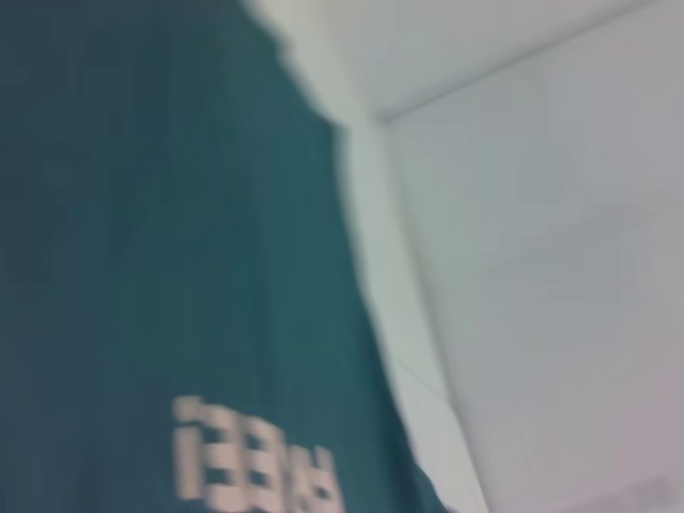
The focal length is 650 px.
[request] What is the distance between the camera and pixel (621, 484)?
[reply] roughly 0.802 m
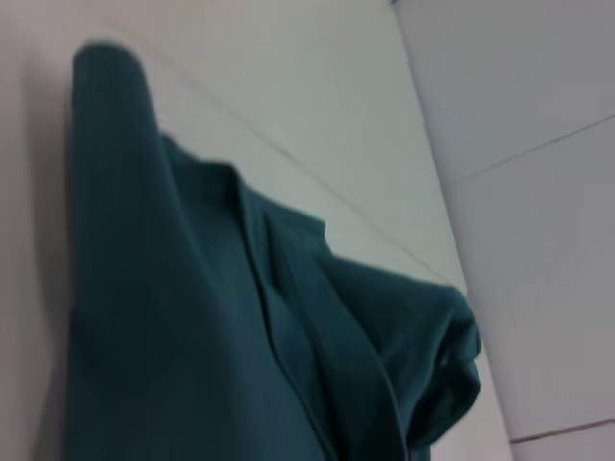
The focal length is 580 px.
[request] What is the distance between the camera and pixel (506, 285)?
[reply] roughly 0.820 m
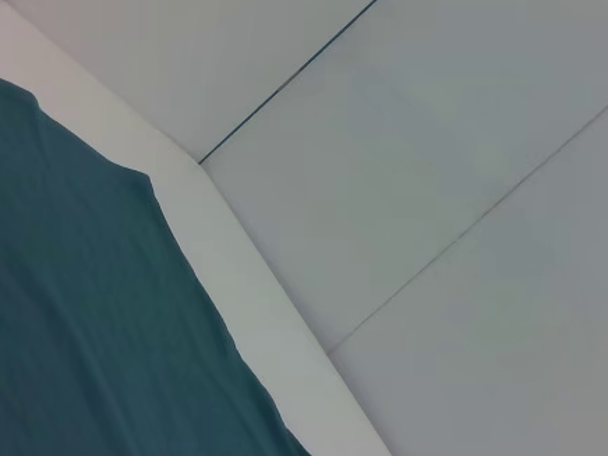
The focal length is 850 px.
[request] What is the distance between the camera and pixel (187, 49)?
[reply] roughly 1.134 m
